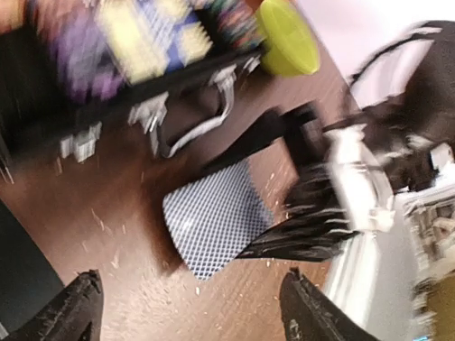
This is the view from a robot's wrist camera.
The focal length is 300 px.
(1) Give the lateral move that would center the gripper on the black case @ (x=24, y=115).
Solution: left: 9.8 cm
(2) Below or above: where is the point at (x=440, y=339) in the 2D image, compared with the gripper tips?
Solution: below
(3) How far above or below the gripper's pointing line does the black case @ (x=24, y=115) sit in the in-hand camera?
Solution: up: 2.9 cm
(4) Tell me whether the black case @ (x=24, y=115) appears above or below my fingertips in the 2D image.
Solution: above
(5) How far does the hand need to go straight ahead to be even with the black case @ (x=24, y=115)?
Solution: 8.5 cm
